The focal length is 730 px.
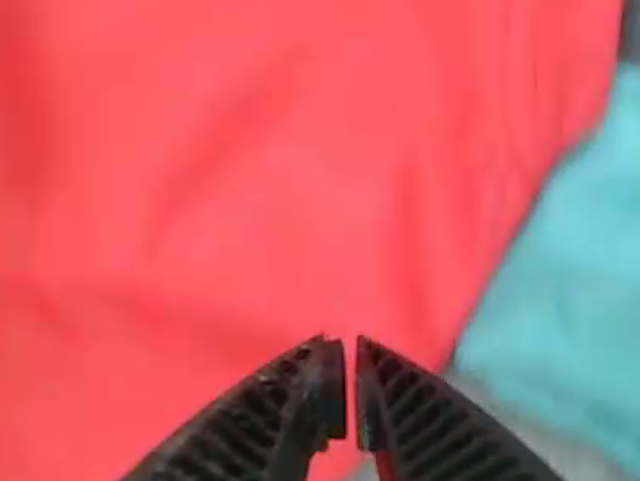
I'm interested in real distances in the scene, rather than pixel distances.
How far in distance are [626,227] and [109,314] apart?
140 millimetres

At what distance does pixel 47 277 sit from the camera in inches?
7.90

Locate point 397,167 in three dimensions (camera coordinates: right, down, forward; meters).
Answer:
(0.022, -0.020, 0.204)

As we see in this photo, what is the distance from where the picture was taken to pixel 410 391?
11.9 centimetres

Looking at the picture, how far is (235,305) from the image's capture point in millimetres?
206

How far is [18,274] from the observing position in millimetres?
200

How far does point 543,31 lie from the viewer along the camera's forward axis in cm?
20.2

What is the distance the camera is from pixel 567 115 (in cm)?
19.4

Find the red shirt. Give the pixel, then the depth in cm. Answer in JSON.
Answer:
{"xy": [203, 127], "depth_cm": 19.8}

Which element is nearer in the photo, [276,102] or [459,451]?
[459,451]

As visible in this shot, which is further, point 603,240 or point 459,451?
point 603,240

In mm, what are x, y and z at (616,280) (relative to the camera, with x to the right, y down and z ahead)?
(77, 11, 187)

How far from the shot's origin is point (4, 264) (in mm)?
200

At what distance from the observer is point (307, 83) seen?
0.199 metres

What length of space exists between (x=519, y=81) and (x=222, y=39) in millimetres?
81

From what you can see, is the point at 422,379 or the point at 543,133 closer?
the point at 422,379

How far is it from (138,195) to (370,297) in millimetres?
68

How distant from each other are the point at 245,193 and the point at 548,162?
0.082 metres
